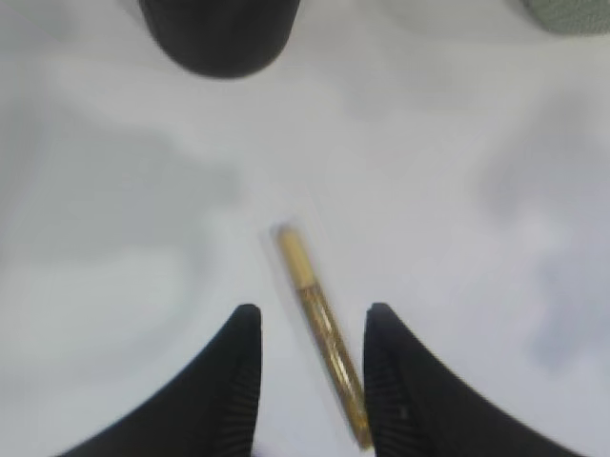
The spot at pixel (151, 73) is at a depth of 25.1 centimeters.
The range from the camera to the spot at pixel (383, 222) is 26.8 centimeters.
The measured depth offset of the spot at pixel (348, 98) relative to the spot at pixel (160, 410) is 19.6 centimeters.
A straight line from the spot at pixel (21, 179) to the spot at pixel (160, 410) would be 20.8 centimeters long.
